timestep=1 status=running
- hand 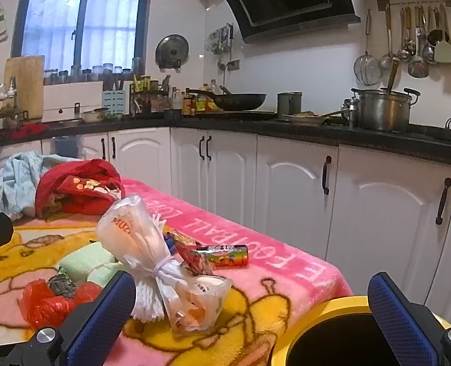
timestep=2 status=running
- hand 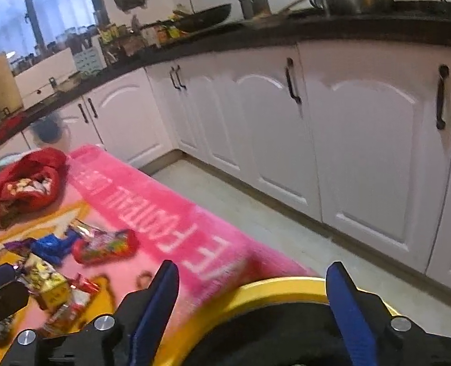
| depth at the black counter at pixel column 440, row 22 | 0.30 m |
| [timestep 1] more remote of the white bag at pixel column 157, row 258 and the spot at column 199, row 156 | The spot at column 199, row 156 |
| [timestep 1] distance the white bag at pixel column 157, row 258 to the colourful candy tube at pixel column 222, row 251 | 0.13 m |
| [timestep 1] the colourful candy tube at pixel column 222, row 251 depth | 0.40 m |
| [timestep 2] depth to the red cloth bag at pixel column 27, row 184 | 0.50 m |
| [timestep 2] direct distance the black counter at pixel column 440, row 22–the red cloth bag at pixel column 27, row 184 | 0.82 m |
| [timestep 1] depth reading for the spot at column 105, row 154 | 1.60 m |
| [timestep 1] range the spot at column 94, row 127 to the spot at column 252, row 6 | 1.24 m |
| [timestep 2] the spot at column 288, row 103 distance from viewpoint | 0.77 m |
